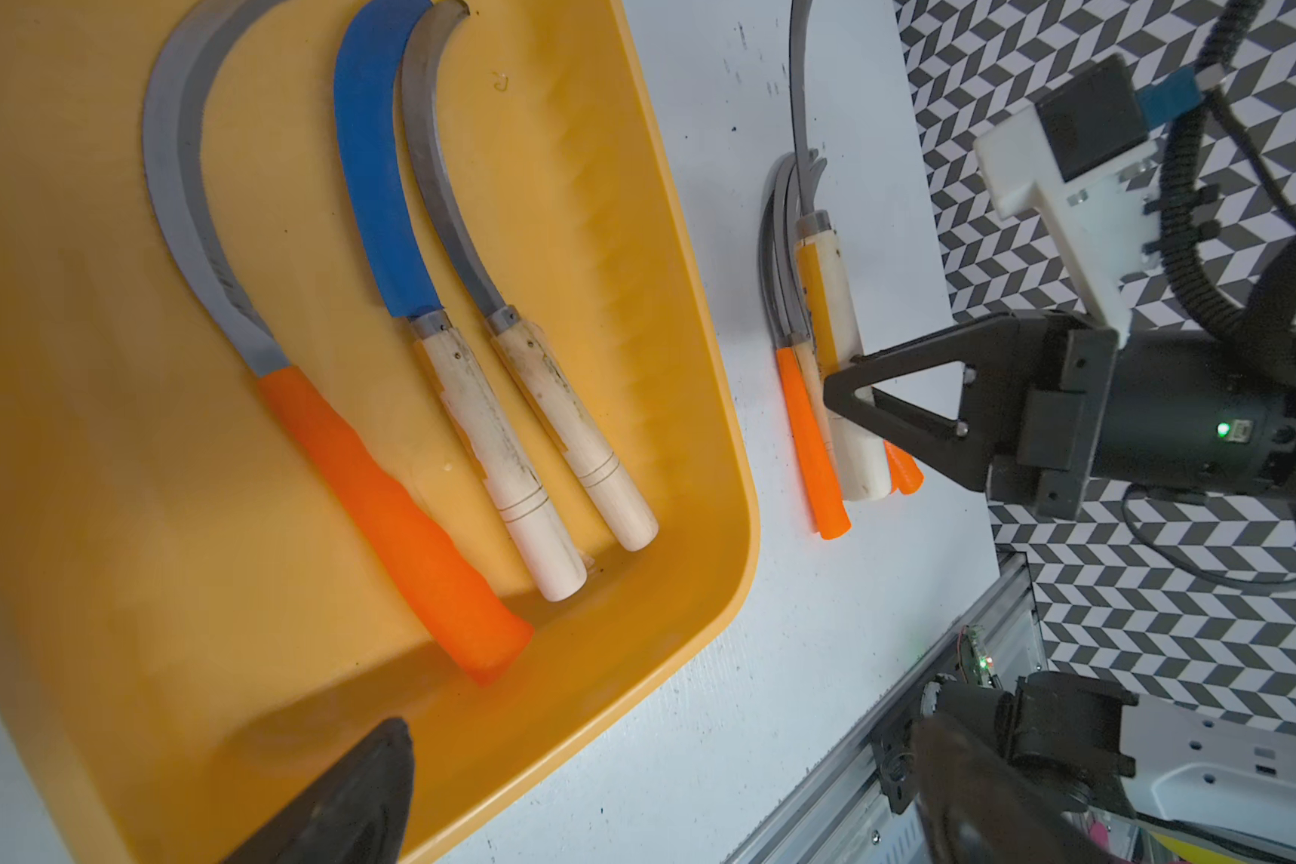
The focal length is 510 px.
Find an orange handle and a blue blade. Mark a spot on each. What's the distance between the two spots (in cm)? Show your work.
Orange handle: pixel (477, 629), depth: about 21.6 cm
Blue blade: pixel (366, 66), depth: about 22.1 cm
Difference in the image plane: about 23.4 cm
Depth difference = 22.1 - 21.6 = 0.5 cm
Straight-line distance = sqrt(difference in the image plane^2 + depth difference^2) = sqrt(23.4^2 + 0.5^2) = 23.4 cm
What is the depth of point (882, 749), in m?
0.416
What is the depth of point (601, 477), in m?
0.257
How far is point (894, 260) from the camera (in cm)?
54.0
